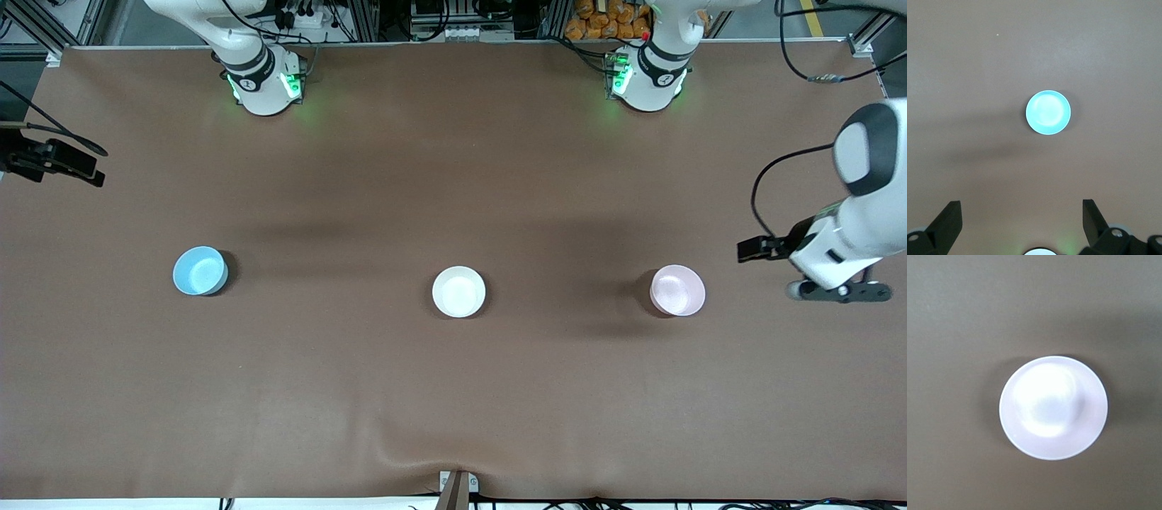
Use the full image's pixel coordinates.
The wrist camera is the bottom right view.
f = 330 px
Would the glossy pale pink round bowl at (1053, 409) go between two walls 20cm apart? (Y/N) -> Y
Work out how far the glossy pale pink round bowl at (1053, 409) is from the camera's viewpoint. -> Estimated at 39.4cm.
